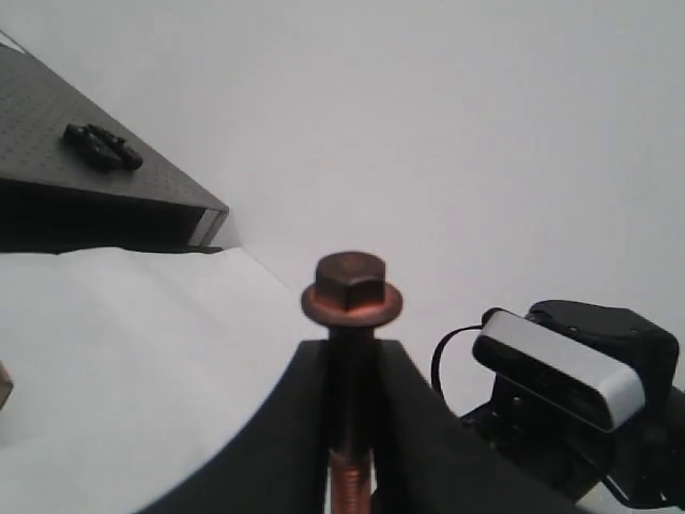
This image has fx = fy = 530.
Q: From where this photo was taken, how far away is the copper-coloured bolt seen at (351, 290)? I need it in mm. Reply in plain English.
A: Its depth is about 97 millimeters.
Q: Estimate the camera's range to point (94, 376). I need it in mm. Reply in plain English.
A: It's 432 millimeters away.
Q: Give the depth of point (640, 232) relative to the camera. I need it in mm. Reply in plain English.
A: Point (640, 232) sits about 698 millimeters away.
